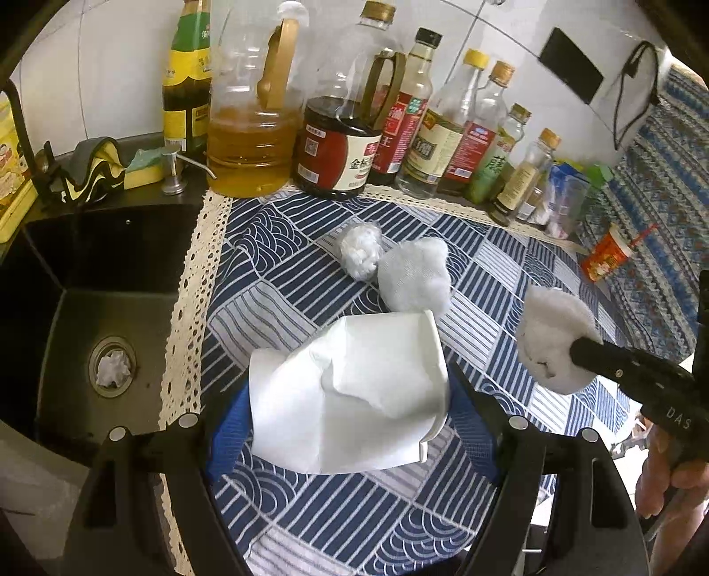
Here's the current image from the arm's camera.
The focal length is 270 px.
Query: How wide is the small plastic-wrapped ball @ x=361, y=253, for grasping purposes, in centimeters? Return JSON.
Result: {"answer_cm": 4.5}
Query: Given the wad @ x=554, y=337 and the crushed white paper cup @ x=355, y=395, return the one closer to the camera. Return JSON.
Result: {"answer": "crushed white paper cup"}
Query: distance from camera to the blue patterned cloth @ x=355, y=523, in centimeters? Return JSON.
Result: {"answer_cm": 14.9}
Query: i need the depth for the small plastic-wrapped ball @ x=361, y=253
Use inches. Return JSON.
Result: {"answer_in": 9.8}
